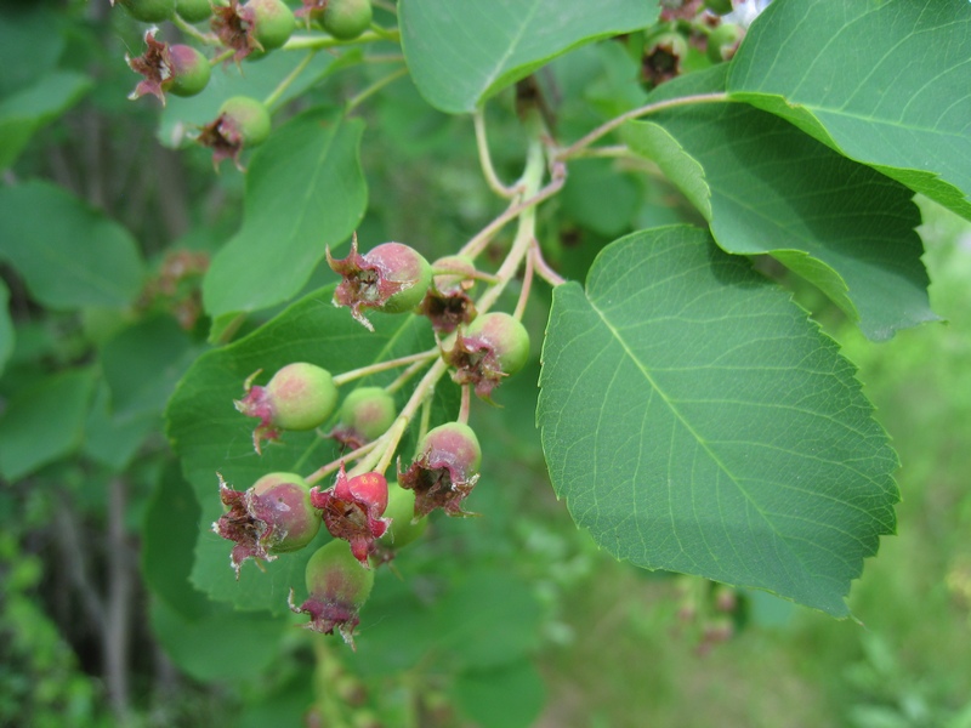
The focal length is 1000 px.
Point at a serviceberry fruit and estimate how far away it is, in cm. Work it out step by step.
Pixel: (335, 591)
Opposite edges: (331, 633), (338, 541)
Size in pixels = √((338 - 331)² + (633 - 541)²) = 92 px
Physical size ≈ 1.0 cm
Distance from the camera = focal length × physical size / size in pixels = 1000 × 1.0 / 92 = 10.9 cm
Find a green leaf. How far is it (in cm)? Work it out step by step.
Pixel: (713, 424)
Opposite edges: (578, 285), (855, 576)
Size in pixels = √((855 - 578)² + (576 - 285)²) = 402 px
Physical size ≈ 4.6 cm
Distance from the camera = focal length × physical size / size in pixels = 1000 × 4.6 / 402 = 11.4 cm
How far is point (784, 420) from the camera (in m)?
0.12
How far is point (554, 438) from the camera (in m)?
0.11
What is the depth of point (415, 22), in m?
0.14
